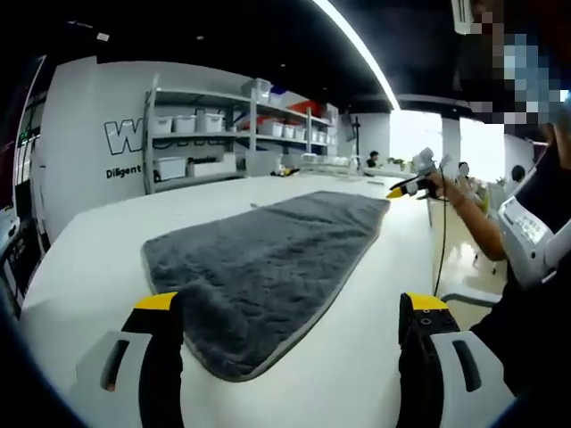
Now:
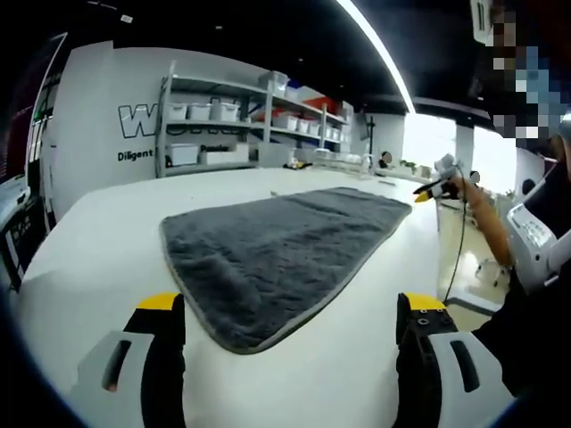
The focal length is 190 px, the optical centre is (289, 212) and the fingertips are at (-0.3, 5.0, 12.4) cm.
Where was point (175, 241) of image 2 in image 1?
[157, 268]
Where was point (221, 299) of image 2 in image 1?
[209, 327]
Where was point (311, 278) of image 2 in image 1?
[298, 296]
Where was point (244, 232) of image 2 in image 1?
[225, 251]
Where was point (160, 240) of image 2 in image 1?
[143, 266]
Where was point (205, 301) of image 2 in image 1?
[193, 332]
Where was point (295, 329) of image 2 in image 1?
[287, 351]
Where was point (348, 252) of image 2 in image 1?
[334, 263]
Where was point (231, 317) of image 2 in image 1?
[221, 346]
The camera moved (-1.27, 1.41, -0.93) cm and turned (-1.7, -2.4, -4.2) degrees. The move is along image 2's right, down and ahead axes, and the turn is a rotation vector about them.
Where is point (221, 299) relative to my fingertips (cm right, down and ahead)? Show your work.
In image 1: (209, 327)
Lens distortion: too large to triangulate
Depth by eye ≈ 15.9 cm
Right of the camera ≈ -6.4 cm
Down from the camera ≈ 8.2 cm
Offset = (right, down, depth) - fingertips = (-6.4, 8.2, 15.9) - (-0.3, 5.0, 12.4) = (-6.1, 3.2, 3.5) cm
Between the fingers? no
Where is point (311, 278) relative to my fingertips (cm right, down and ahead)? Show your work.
In image 1: (298, 296)
Lens distortion: too large to triangulate
Depth by eye ≈ 20.5 cm
Right of the camera ≈ 2.5 cm
Down from the camera ≈ 7.4 cm
Offset = (right, down, depth) - fingertips = (2.5, 7.4, 20.5) - (-0.3, 5.0, 12.4) = (2.8, 2.4, 8.1) cm
Between the fingers? no
